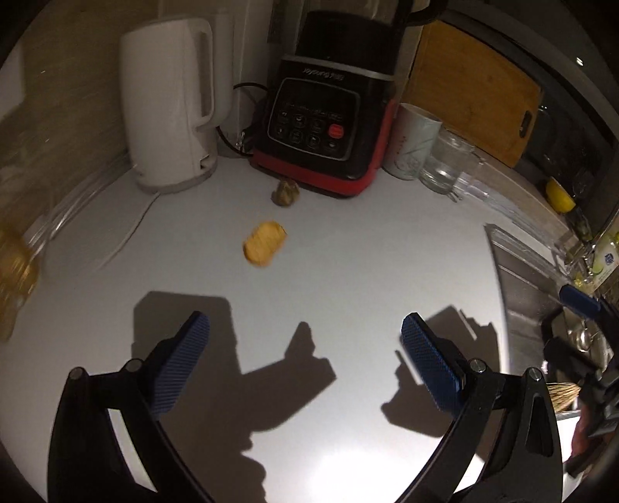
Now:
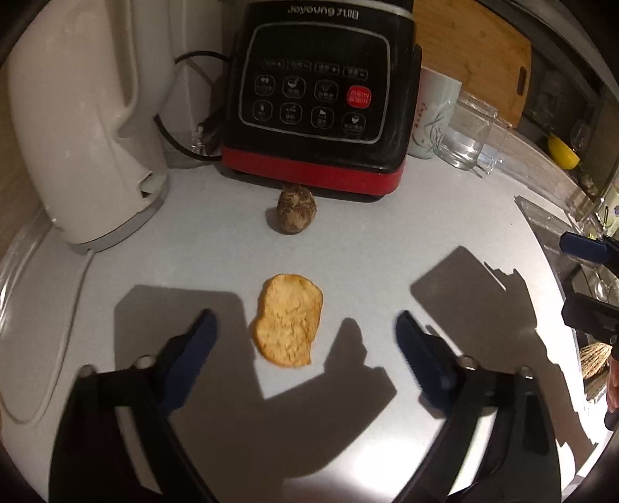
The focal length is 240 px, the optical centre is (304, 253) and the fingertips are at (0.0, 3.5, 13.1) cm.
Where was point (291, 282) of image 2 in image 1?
[272, 226]
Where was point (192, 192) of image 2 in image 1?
[230, 173]
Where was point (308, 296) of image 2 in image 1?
[278, 234]
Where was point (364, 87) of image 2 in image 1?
[339, 125]
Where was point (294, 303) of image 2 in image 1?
[270, 236]
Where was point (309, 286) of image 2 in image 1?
[280, 230]
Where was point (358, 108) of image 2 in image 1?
[334, 138]
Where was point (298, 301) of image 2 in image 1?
[273, 236]
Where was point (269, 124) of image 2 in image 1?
[283, 140]
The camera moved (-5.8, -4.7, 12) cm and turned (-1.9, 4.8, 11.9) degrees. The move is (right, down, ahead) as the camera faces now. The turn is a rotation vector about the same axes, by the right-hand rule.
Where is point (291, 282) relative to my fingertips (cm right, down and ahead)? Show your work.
Match in image 1: (272, 226)
Lens distortion: small
Corrected for the turn = (272, 226) rotated by (1.9, -4.8, -11.9) degrees = (245, 227)
Disparity in y = 227 - 282 = -55 px
Pixels from centre = 227 - 253 = -26 px
Depth = (focal length * move down - pixels from centre * move ahead) / disparity = (240 * (-4.7) - (-26) * 12) / (-55) = (-1128 - (-312)) / (-55) = -816 / (-55) = 14.8 cm
Right of the camera = (x - centre x) * depth / focal length = (291 - 304) * 14.8 / 240 = -0.8 cm
Down from the camera = (y - centre y) * depth / focal length = (282 - 253) * 14.8 / 240 = 1.8 cm
From the fingertips = (right, down, depth) - fingertips = (-0.8, 1.8, 14.8) - (0.0, 3.5, 13.1) = (-0.8, -1.7, 1.7) cm
Would closing now pinch that exact spot? no
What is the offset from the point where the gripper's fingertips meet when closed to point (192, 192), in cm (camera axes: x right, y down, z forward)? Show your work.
Match in image 1: (230, 173)
Lens distortion: too large to triangulate
Depth ≈ 21.6 cm
Right of the camera ≈ -11.2 cm
Down from the camera ≈ -6.0 cm
From the fingertips = (right, down, depth) - fingertips = (-11.2, -6.0, 21.6) - (0.0, 3.5, 13.1) = (-11.2, -9.5, 8.5) cm
Would closing now pinch that exact spot? no
